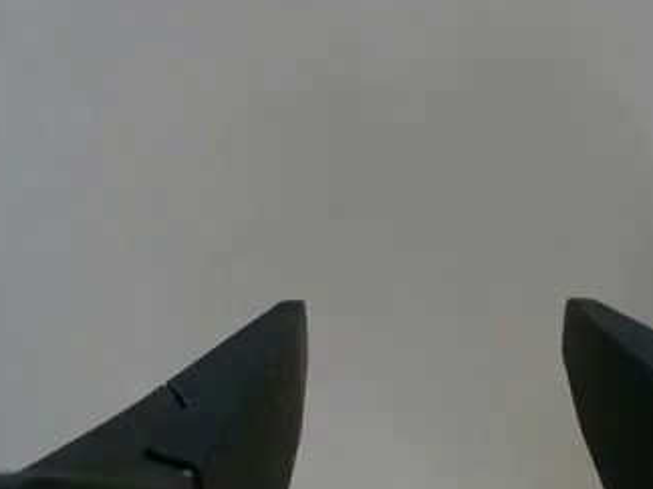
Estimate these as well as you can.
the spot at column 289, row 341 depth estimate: 92 millimeters
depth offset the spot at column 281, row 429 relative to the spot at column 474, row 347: -110 millimeters
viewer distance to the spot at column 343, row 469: 207 millimeters
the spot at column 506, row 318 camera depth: 199 millimeters
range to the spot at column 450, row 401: 202 millimeters
